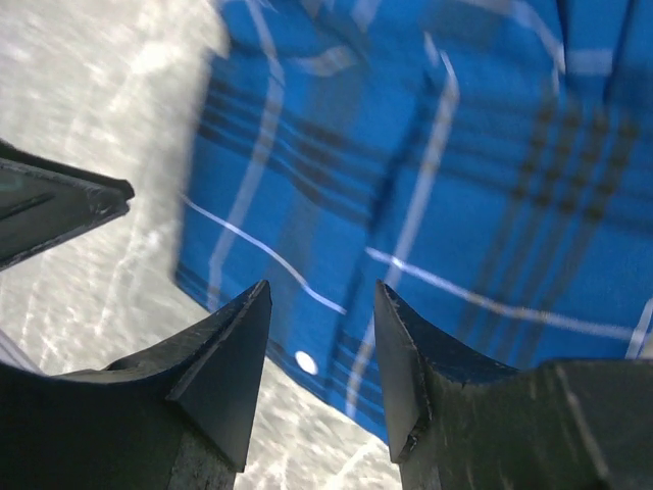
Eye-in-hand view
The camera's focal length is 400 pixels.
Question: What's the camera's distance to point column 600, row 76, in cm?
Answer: 16.3 cm

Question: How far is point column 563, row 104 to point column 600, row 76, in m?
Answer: 0.020 m

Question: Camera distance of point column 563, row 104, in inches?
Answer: 6.4 in

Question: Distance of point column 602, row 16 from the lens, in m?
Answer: 0.161 m

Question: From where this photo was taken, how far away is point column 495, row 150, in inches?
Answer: 6.6 in

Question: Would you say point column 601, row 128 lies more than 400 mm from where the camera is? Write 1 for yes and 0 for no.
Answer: 0

